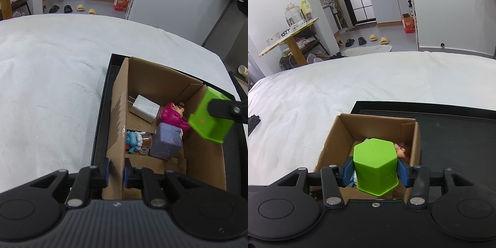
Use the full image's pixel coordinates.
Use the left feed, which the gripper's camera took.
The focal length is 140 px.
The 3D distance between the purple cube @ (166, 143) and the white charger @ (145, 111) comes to 7.3 cm.
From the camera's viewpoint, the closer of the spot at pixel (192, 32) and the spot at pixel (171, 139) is the spot at pixel (171, 139).
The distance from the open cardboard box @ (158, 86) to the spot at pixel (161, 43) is 33.1 cm.
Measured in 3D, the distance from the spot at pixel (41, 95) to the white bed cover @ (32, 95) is 2.1 cm.
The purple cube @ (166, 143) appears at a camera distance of 20.3 cm.
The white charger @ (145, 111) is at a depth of 24.8 cm.
